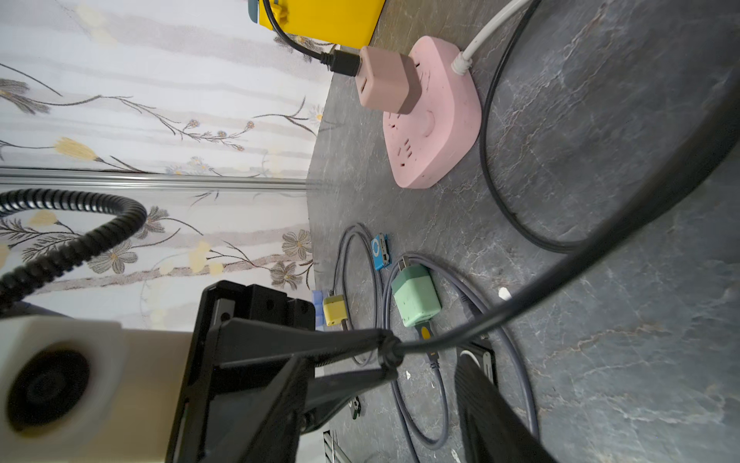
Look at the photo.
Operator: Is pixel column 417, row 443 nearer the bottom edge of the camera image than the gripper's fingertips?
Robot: Yes
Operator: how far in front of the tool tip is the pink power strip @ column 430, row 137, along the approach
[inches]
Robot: 5.7 inches
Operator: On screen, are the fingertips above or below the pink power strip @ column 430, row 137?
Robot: Below
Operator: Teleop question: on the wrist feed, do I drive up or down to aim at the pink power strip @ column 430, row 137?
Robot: Up
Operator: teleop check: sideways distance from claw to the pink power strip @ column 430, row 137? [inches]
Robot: Right 1.6 inches
